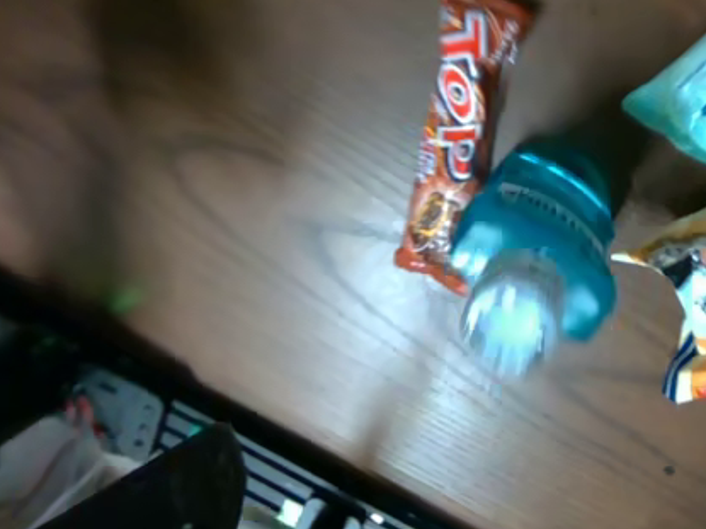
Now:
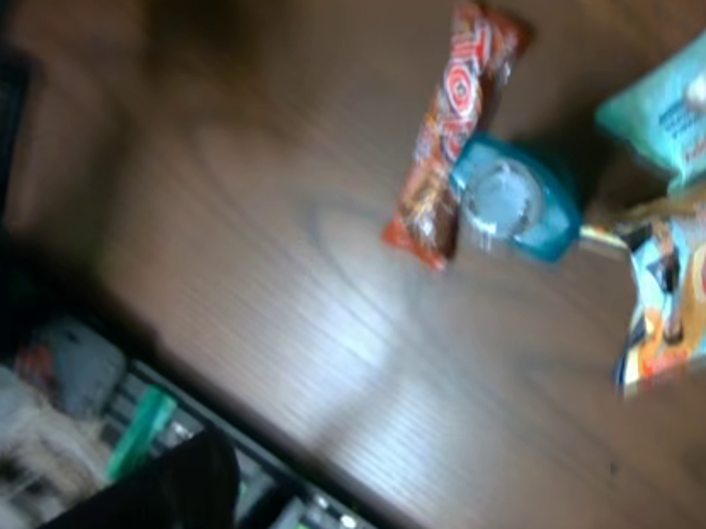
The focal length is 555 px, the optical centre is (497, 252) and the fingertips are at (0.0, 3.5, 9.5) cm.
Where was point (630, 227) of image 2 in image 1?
[673, 256]
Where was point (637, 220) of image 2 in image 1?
[681, 243]
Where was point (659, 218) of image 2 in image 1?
out of view
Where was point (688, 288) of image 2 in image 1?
out of view
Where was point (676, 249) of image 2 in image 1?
out of view
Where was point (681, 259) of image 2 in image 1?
out of view
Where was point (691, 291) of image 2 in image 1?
out of view
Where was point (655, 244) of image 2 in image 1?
[705, 274]
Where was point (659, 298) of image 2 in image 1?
out of view
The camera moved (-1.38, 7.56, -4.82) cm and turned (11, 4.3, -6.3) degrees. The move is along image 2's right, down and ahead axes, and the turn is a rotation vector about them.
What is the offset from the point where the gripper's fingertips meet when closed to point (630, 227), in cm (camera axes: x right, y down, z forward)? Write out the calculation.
In image 1: (673, 256)
Lens distortion: small
Corrected for the turn = (673, 256) rotated by (-11, -4.3, 6.3) degrees = (624, 380)
Disparity in y = 380 - 227 = 153 px
Pixels from centre = 380 - 252 = 128 px
Depth = (focal length * move down - pixels from centre * move ahead) / disparity = (555 * 7.56 - 128 * (-4.82)) / 153 = (4195.8 - (-616.96)) / 153 = 4812.76 / 153 = 31.5 cm
Right of the camera = (x - centre x) * depth / focal length = (630 - 497) * 31.5 / 555 = 7.5 cm
Down from the camera = (y - centre y) * depth / focal length = (227 - 252) * 31.5 / 555 = -1.4 cm
Offset = (right, down, depth) - fingertips = (7.5, -1.4, 31.5) - (0.0, 3.5, 9.5) = (7.5, -4.9, 22.0) cm
Is that point where the fingertips would close? no
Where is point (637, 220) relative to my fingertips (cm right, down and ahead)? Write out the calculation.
In image 1: (681, 243)
Lens distortion: small
Corrected for the turn = (681, 243) rotated by (-11, -4.3, 6.3) degrees = (633, 368)
Disparity in y = 368 - 220 = 148 px
Pixels from centre = 368 - 252 = 116 px
Depth = (focal length * move down - pixels from centre * move ahead) / disparity = (555 * 7.56 - 116 * (-4.82)) / 148 = (4195.8 - (-559.12)) / 148 = 4754.92 / 148 = 32.1 cm
Right of the camera = (x - centre x) * depth / focal length = (637 - 497) * 32.1 / 555 = 8.1 cm
Down from the camera = (y - centre y) * depth / focal length = (220 - 252) * 32.1 / 555 = -1.9 cm
Offset = (right, down, depth) - fingertips = (8.1, -1.9, 32.1) - (0.0, 3.5, 9.5) = (8.1, -5.4, 22.6) cm
Is that point where the fingertips would close? no
